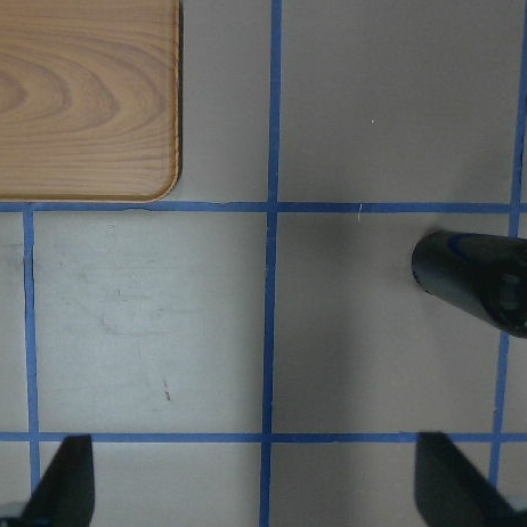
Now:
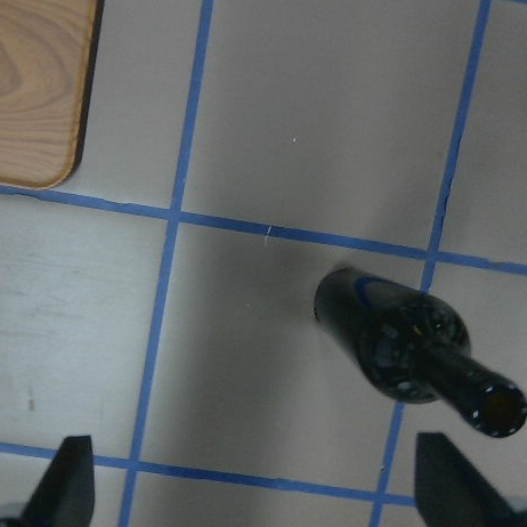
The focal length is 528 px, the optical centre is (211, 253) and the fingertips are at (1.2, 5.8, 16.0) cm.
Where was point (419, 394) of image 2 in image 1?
out of view
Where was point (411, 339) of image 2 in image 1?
out of view
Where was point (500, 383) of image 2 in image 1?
out of view
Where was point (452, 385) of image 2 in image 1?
out of view
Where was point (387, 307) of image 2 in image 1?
[502, 257]
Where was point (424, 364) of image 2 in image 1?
out of view
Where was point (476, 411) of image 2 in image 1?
out of view
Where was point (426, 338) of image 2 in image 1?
out of view
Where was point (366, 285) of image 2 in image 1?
[459, 243]
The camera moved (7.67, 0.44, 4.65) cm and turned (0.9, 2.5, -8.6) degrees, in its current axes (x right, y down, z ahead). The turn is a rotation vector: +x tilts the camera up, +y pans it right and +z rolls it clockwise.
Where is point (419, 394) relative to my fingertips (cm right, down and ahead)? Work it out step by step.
Same point in image 1: out of view, so can't triangulate
Depth ≈ 31.9 cm
Right of the camera = (x - centre x) * depth / focal length = (419 - 211) * 31.9 / 528 = 12.6 cm
Down from the camera = (y - centre y) * depth / focal length = (394 - 253) * 31.9 / 528 = 8.5 cm
Offset = (right, down, depth) - fingertips = (12.6, 8.5, 31.9) - (1.2, 5.8, 16.0) = (11.4, 2.7, 15.9) cm
Is that point where the fingertips would close? no
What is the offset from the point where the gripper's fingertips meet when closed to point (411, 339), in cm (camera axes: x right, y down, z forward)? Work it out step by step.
Same point in image 1: out of view, so can't triangulate
Depth ≈ 31.9 cm
Right of the camera = (x - centre x) * depth / focal length = (411 - 211) * 31.9 / 528 = 12.1 cm
Down from the camera = (y - centre y) * depth / focal length = (339 - 253) * 31.9 / 528 = 5.2 cm
Offset = (right, down, depth) - fingertips = (12.1, 5.2, 31.9) - (1.2, 5.8, 16.0) = (10.9, -0.6, 15.9) cm
Is that point where the fingertips would close? no
